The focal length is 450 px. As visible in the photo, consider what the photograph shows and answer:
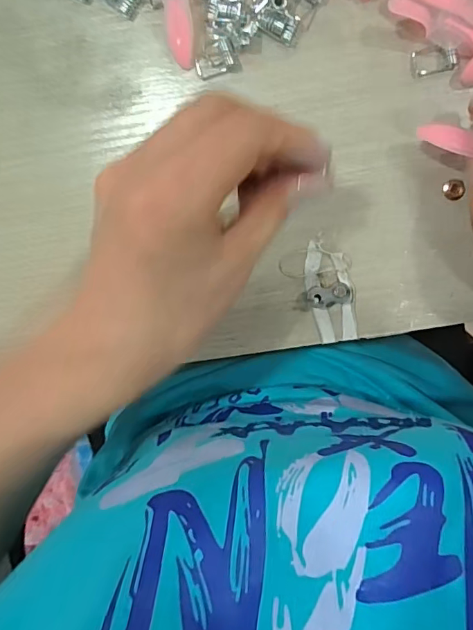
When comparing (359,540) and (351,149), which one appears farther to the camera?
(351,149)

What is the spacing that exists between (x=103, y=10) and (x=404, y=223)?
8.18 inches

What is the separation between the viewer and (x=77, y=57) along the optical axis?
25.1cm

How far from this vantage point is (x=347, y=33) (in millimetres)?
227

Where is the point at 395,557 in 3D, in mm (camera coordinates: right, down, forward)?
(53, 79, 155)

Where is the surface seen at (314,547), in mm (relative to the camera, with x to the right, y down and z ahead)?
(27, 78, 162)

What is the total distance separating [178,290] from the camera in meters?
0.16

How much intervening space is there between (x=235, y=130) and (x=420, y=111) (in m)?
0.14

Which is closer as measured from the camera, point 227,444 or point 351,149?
point 227,444

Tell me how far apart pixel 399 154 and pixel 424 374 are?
0.17m

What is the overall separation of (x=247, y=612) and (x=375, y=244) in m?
0.18

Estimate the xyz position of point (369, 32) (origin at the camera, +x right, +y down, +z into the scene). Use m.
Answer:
(0.072, -0.155, 0.225)

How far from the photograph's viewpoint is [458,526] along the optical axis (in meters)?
0.15

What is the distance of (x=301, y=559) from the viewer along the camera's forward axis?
16.1 cm

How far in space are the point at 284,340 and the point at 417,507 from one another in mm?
125

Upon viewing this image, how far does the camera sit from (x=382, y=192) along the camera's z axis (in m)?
0.24

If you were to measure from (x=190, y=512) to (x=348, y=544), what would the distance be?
55 mm

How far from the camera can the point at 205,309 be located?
0.571 ft

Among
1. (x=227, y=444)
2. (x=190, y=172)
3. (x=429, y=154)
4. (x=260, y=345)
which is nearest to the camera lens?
(x=190, y=172)

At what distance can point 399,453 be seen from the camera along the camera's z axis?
17.2cm

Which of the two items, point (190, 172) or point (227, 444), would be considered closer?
point (190, 172)

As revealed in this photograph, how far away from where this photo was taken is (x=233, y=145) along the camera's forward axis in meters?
0.14

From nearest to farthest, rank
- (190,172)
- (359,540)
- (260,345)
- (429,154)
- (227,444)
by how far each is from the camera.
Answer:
(190,172) < (359,540) < (227,444) < (429,154) < (260,345)
